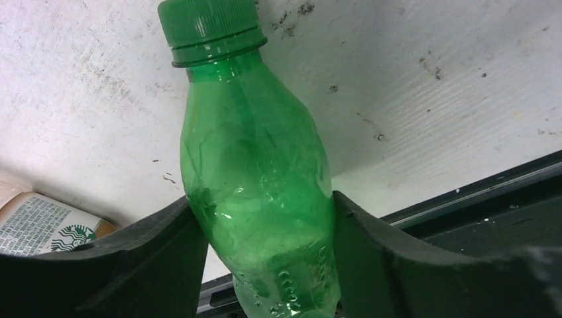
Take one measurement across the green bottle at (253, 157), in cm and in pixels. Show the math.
Physical span ≈ 5.3 cm
Edges: (181, 168), (323, 148)
Span in pixels = √((323 − 181)² + (168 − 148)²) = 143 px
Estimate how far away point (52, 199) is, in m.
0.194
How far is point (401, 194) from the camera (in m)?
0.166
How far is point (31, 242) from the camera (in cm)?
17.1
